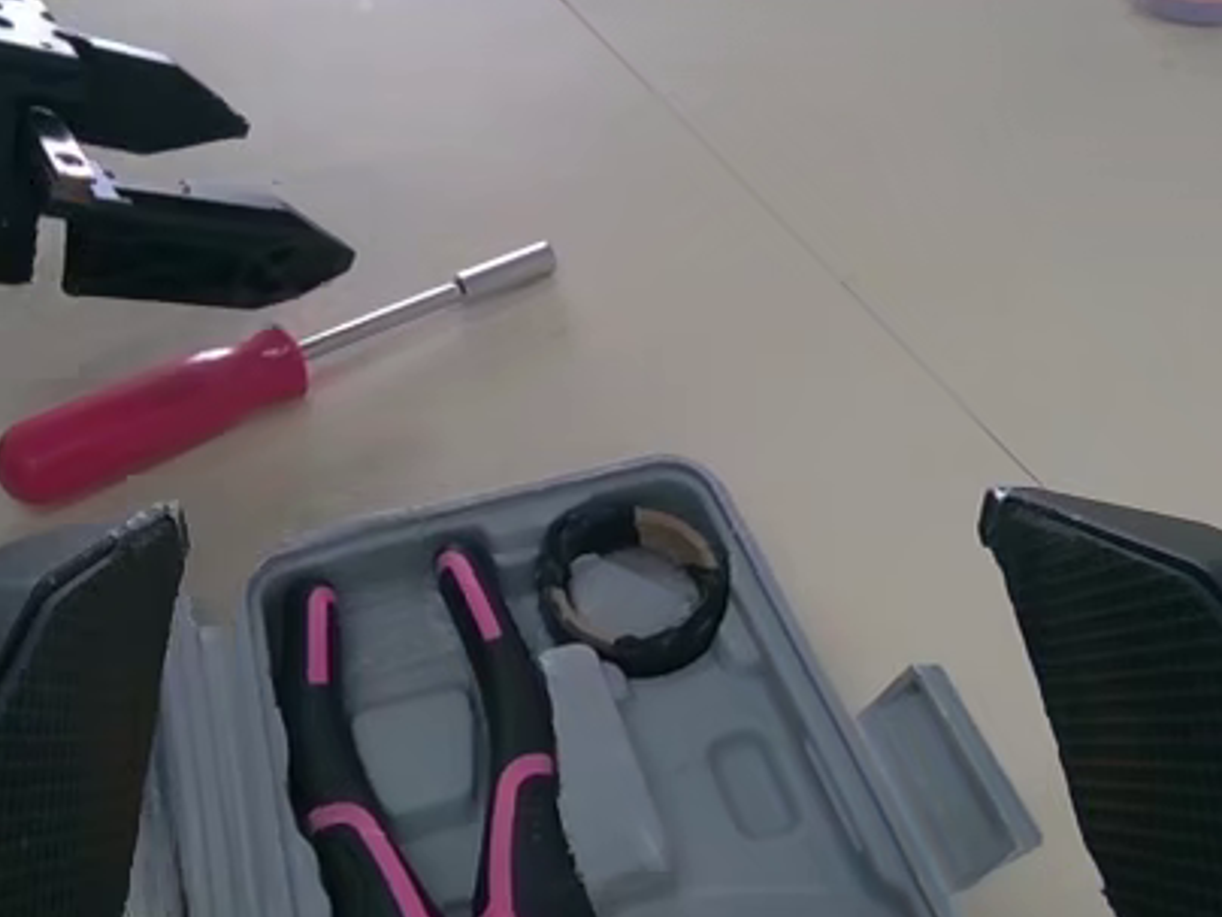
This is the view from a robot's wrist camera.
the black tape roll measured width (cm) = 4.5
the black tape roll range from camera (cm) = 28.5
